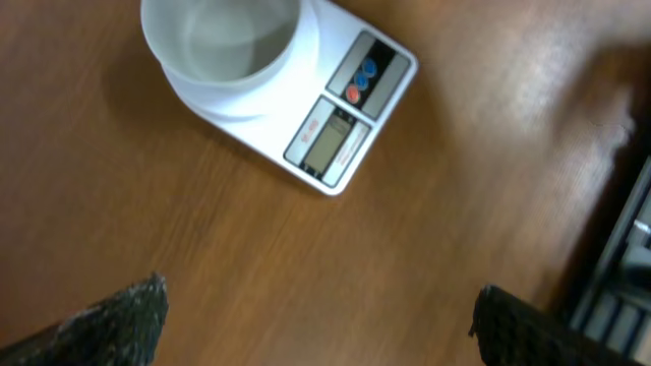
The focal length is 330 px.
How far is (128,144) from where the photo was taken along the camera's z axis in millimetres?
324

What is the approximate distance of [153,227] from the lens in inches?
12.44

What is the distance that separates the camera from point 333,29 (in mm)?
303

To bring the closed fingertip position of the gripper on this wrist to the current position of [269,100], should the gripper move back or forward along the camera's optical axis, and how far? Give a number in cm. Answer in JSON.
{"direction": "forward", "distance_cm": 18.9}

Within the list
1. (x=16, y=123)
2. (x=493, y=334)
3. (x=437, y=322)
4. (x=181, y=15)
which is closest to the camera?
(x=493, y=334)

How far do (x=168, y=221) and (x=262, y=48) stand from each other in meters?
0.184

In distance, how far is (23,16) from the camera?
1.112ft

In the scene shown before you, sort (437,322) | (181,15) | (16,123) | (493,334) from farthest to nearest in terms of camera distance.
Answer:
(16,123) → (437,322) → (181,15) → (493,334)

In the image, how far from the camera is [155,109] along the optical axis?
0.326 meters

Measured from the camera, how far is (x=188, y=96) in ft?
0.943

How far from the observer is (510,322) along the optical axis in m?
0.081

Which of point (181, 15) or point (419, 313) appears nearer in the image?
point (181, 15)

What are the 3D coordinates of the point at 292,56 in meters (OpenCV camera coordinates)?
(-0.029, -0.110, 0.285)

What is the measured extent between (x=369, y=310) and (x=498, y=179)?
173 millimetres

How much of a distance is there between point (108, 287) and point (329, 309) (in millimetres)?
212

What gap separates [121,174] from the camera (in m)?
0.321

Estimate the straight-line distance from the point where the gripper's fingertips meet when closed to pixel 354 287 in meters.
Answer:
0.222

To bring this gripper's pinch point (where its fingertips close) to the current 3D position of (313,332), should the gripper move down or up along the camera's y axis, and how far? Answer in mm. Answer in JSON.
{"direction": "down", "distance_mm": 104}

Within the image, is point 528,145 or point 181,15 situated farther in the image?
point 528,145

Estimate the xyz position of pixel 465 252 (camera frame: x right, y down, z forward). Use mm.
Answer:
(130, 64, 307)

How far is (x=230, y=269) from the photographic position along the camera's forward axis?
31.1 cm

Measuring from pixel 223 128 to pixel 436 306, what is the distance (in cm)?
25.5

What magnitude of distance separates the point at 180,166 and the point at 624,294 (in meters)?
0.414

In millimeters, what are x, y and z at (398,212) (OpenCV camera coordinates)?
(68, 28, 311)

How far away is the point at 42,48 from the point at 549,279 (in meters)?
0.549

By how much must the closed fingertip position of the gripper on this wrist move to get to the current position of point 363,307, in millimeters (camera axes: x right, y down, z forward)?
(36, 81, 210)

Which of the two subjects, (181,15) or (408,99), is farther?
(408,99)
